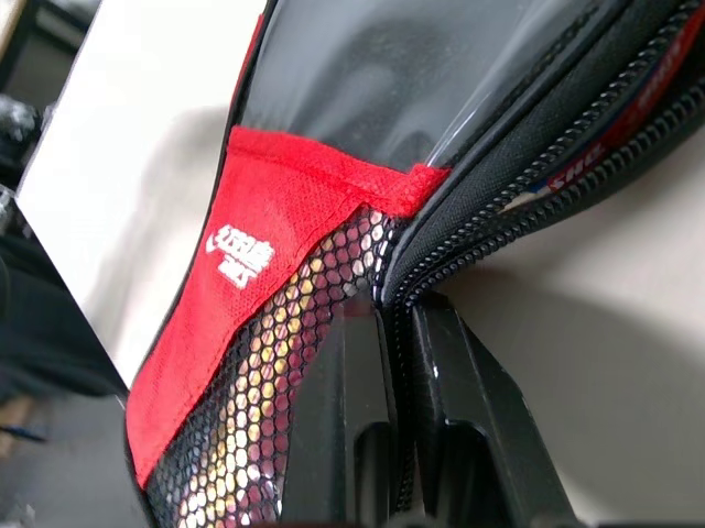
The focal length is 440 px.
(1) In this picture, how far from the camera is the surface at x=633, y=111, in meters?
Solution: 0.07 m.
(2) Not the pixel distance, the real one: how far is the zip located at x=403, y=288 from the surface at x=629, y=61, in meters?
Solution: 0.05 m.
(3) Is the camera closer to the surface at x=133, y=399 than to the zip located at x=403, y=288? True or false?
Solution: False.
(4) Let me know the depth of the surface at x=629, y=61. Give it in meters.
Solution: 0.06 m.
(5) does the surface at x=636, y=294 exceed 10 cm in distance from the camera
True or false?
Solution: False.
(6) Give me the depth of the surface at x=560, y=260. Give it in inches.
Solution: 3 in.
